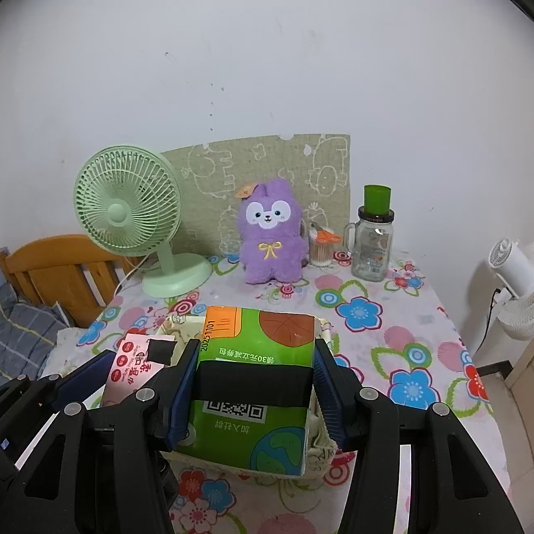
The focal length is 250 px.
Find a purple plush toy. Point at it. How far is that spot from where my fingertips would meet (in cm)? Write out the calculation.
Where the fingertips would meet: pixel (258, 351), depth ≈ 12.9 cm
Purple plush toy: pixel (273, 251), depth ≈ 48.6 cm
Ahead = object depth - fingertip depth = 48.6 - 12.9 = 35.7 cm
Right of the fingertips ≈ 3.2 cm
Down from the fingertips ≈ -9.5 cm
Distance = √(ahead² + right² + down²) = √(35.7² + 3.2² + (-9.5)²) = 37.1 cm
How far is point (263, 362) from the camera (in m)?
0.10
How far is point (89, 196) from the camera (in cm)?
35.9
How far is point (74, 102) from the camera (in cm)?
43.3
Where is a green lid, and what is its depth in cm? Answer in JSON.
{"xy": [376, 195], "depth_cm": 39.7}
